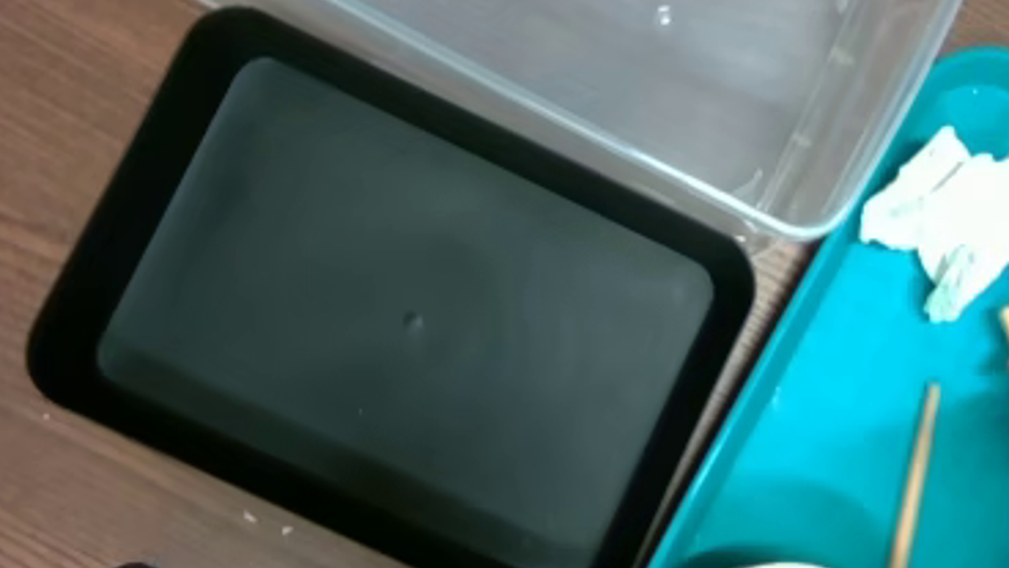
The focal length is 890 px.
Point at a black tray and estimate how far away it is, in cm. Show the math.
Location: (377, 311)
Edges: (111, 186), (682, 448)
Size in pixels = √((682 - 111)² + (448 - 186)²) = 628 px
True size ≈ 28.0 cm
Distance from the camera = focal length · true size / size in pixels = 890 · 28.0 / 628 = 39.7 cm
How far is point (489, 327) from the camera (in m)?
0.42
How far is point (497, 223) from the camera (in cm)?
42.0
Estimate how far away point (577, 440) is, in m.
0.42
